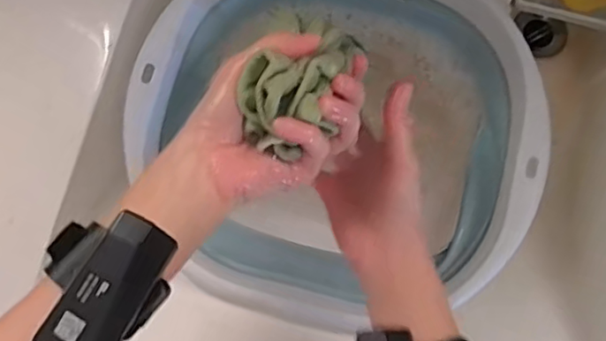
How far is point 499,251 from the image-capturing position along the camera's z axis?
0.481 meters

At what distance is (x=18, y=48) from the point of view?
0.538m

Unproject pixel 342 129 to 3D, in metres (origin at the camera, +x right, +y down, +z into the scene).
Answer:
(0.023, -0.024, 0.345)

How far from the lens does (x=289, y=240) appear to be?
0.516 m

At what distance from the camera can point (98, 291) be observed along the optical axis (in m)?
0.266

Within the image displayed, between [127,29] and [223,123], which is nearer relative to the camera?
[223,123]

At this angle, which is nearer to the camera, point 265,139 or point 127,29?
point 265,139

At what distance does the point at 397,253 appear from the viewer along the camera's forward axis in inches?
15.13

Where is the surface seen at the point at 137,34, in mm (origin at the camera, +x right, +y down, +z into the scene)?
(-148, -122, 531)

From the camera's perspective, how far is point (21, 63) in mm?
543

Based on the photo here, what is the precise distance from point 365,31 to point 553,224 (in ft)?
0.908

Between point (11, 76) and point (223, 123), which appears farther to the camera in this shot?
point (11, 76)

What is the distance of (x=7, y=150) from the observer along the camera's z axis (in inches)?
21.65

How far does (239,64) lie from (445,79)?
293mm

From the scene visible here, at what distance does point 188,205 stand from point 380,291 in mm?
137

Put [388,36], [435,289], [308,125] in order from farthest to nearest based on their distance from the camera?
[388,36] > [435,289] > [308,125]

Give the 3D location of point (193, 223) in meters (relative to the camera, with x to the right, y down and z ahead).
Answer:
(-0.061, 0.029, 0.330)

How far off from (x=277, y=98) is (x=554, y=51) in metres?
0.486

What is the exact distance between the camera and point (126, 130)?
0.514 meters

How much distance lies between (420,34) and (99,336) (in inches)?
16.77

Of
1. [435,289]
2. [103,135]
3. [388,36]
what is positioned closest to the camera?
[435,289]

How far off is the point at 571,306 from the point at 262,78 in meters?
0.381

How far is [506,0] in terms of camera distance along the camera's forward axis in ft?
1.714
